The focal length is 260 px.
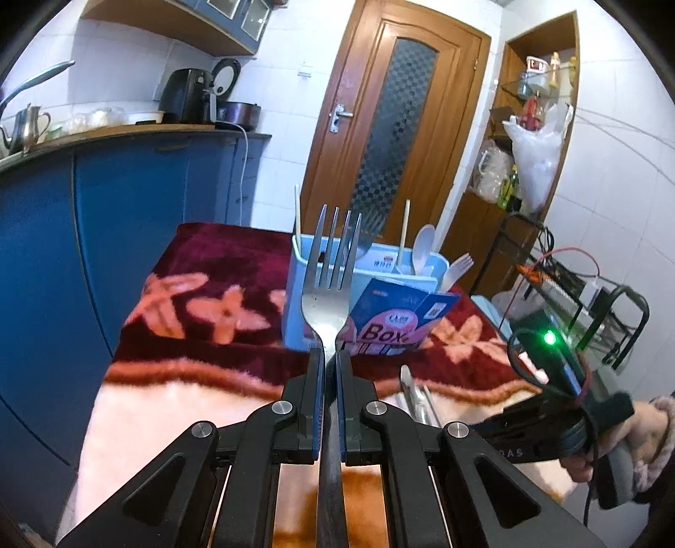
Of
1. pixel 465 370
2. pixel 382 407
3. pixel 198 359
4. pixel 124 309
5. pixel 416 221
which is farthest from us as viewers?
pixel 416 221

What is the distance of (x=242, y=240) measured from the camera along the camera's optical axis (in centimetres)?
45.8

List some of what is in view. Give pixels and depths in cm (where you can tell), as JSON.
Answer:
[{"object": "metal fork", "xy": [326, 307], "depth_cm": 13.0}, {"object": "white plastic spoon", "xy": [423, 247], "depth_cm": 29.6}, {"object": "white plastic fork", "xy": [457, 269], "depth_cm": 30.5}, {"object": "blanket-covered desk", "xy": [190, 392], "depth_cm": 19.2}, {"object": "light blue utensil box", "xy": [295, 295]}]

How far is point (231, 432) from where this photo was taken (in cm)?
6.8

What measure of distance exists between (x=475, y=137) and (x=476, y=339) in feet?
4.634

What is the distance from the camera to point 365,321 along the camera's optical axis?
25.2 centimetres

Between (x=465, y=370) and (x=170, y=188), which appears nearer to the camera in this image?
(x=465, y=370)

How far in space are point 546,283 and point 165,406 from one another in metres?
0.685

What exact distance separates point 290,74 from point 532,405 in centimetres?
170.2

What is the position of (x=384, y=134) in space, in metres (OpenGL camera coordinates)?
(0.299, 0.871, -1.268)

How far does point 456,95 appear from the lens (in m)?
1.080

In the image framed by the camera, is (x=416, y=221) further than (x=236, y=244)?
Yes

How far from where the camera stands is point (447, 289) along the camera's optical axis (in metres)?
0.311

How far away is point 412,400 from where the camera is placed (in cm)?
24.5

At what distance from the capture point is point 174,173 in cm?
66.1

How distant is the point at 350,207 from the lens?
4.951 ft

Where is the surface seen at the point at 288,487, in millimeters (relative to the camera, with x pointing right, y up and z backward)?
(-32, -147, -150)

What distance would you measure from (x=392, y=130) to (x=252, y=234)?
1202 millimetres
